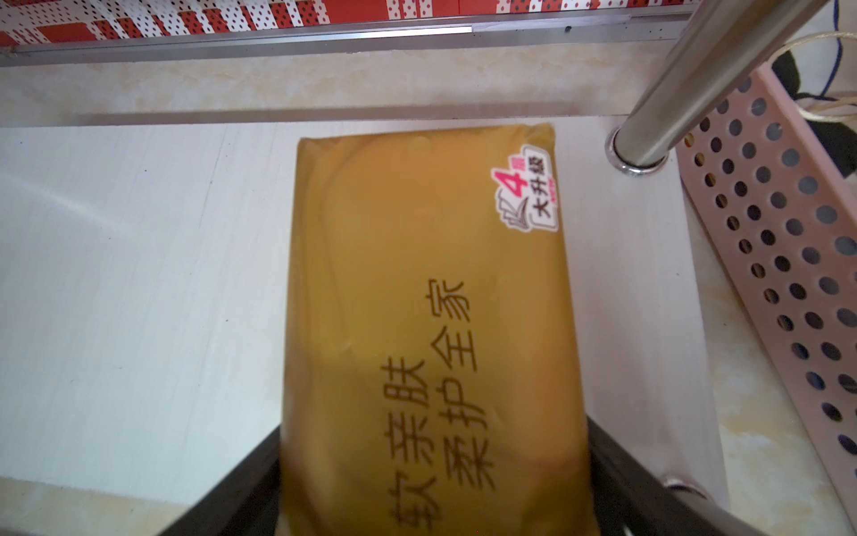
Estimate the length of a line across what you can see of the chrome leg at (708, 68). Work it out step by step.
Actual span ≈ 2.6 cm
Endpoints: (678, 38), (730, 91)
Apparent span = √((730 − 678)² + (91 − 38)²) = 74 px
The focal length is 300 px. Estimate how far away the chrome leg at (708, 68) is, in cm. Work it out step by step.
Distance = focal length × actual span ÷ apparent span = 300 × 2.6 ÷ 74 = 10.5 cm
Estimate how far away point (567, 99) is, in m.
0.251
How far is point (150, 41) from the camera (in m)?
0.363
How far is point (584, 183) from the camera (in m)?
0.159
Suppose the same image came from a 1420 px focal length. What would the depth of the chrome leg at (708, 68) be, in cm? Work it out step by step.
Distance = focal length × actual span ÷ apparent span = 1420 × 2.6 ÷ 74 = 49.9 cm
